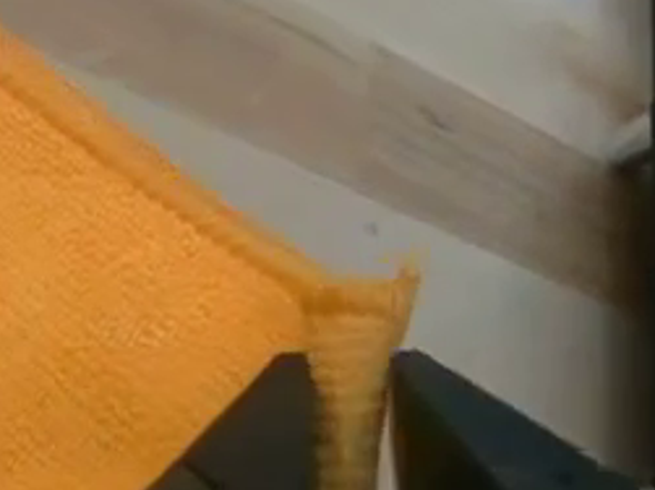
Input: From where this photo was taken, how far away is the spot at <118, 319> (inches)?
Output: 6in
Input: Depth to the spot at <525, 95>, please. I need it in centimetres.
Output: 24cm
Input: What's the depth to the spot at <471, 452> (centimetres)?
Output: 8cm
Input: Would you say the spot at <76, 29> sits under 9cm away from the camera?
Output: no
